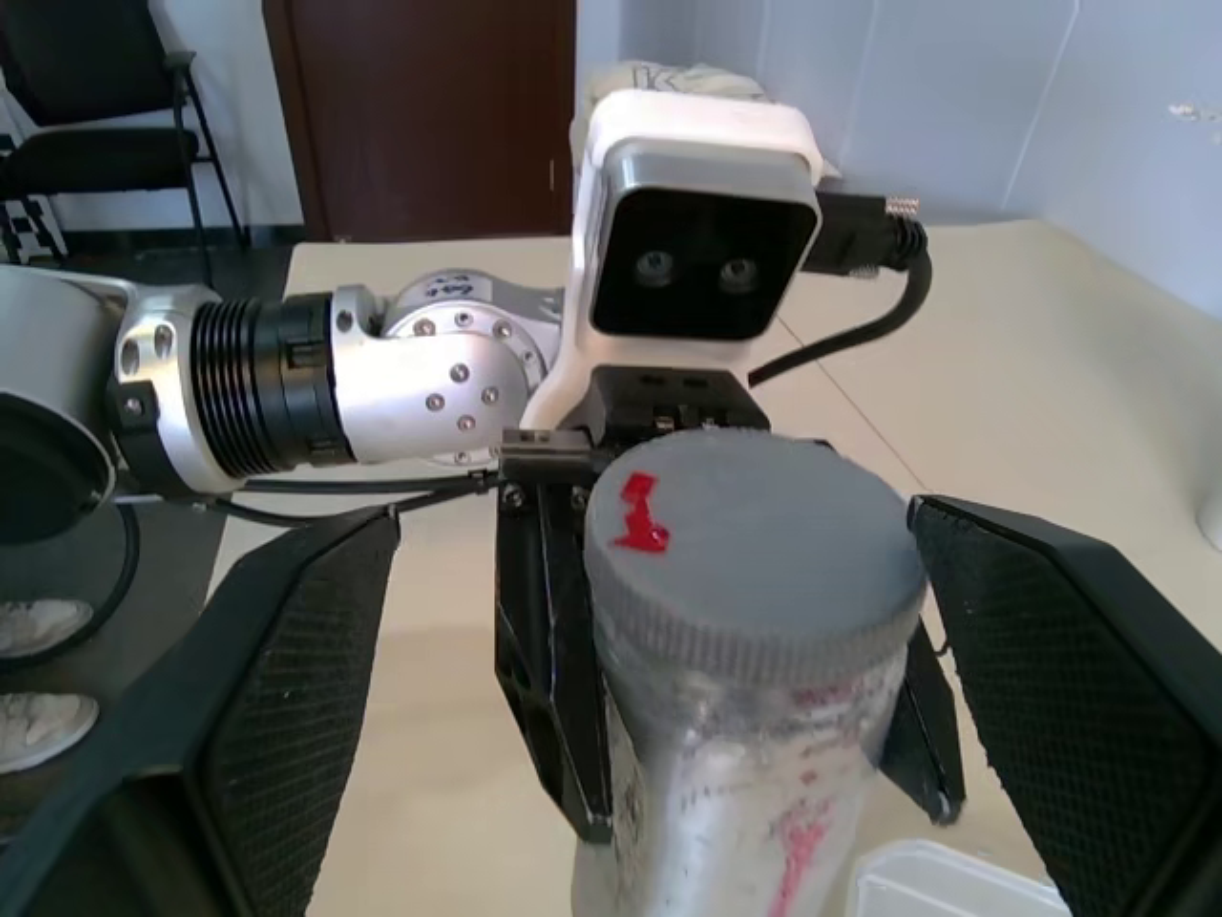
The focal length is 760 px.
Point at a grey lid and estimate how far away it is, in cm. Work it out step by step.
Position in the image: (787, 581)
Opposite edges: (585, 557), (919, 557)
Apparent size = 919 - 585 = 334 px
Actual size: about 4.5 cm
Distance from the camera = focal length * actual size / apparent size = 760 * 4.5 / 334 = 10.2 cm
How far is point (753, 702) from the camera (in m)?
0.092
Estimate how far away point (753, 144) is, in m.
0.138
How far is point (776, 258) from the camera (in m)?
0.146
